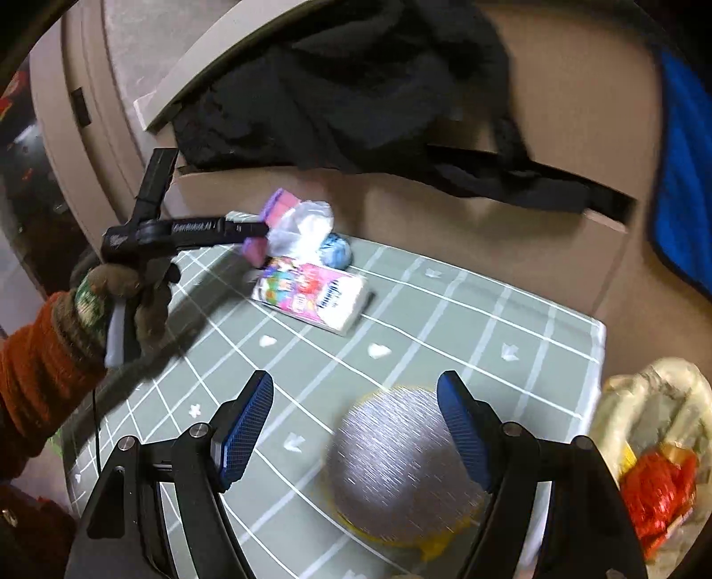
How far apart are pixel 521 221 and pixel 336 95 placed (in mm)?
203

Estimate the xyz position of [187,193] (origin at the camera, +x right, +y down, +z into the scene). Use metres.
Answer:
(-0.474, -0.303, 0.628)

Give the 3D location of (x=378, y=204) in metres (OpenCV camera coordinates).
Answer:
(0.026, -0.106, 0.287)

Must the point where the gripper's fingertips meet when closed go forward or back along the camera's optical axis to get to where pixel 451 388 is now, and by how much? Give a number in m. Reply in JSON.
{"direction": "back", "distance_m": 0.032}

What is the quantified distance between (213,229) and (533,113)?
10.81 inches

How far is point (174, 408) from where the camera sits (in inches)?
8.34

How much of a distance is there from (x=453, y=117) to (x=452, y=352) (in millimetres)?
184

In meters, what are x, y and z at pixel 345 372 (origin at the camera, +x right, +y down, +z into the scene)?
(-0.007, 0.057, 0.214)

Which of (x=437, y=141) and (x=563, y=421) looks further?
(x=437, y=141)

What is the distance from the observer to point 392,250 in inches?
11.97

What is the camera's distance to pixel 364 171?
258 mm

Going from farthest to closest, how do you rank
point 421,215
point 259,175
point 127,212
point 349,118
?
1. point 127,212
2. point 259,175
3. point 421,215
4. point 349,118

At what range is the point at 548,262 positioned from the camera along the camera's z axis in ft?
0.651

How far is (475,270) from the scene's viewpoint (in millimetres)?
260

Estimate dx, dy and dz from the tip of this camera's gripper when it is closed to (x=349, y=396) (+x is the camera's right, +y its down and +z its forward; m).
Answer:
(-0.005, 0.036, 0.069)

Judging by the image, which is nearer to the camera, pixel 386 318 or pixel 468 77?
pixel 468 77

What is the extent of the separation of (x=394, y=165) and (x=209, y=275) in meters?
0.292

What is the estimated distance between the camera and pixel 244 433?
3.08 inches

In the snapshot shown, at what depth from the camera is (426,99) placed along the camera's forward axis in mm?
150

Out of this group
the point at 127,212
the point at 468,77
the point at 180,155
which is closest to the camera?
the point at 468,77

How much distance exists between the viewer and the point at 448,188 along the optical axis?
200mm

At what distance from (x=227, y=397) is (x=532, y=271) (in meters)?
0.301

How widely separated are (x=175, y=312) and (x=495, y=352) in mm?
376

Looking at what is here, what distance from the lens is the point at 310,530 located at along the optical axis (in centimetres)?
13.0

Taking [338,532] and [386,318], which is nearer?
[338,532]

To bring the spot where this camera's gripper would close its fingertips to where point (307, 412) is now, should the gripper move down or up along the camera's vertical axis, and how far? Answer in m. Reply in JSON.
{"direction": "down", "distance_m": 0.048}

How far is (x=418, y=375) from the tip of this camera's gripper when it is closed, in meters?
0.087
